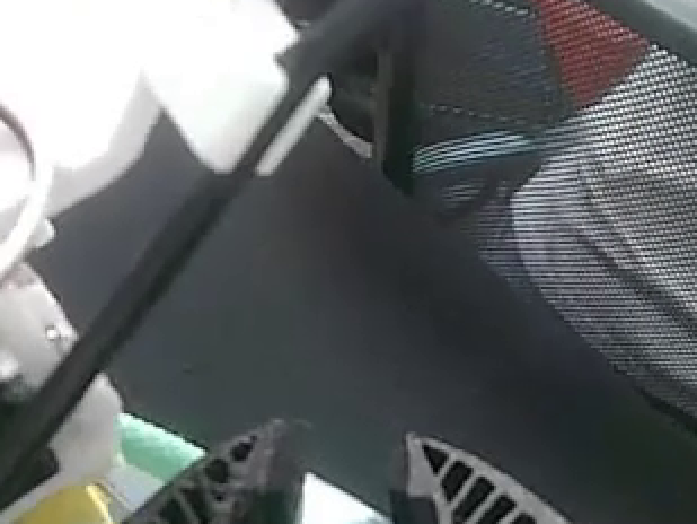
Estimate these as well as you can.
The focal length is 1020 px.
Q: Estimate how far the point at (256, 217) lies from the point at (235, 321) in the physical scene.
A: They're about 79mm apart.
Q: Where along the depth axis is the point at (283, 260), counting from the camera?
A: It's 484mm away.
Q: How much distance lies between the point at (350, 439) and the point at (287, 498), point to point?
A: I get 290mm.
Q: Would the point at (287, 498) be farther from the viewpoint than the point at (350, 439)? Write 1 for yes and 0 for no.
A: 0
